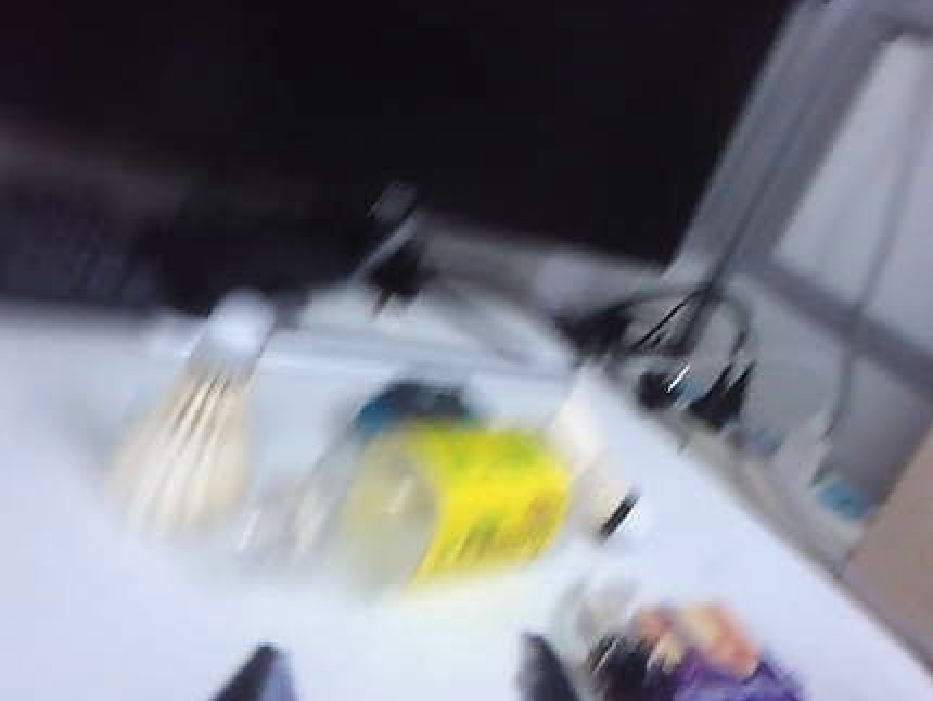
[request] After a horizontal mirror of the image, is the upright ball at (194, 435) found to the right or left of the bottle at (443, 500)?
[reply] Right.
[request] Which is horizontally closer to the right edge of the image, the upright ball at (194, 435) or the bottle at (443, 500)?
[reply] The bottle.
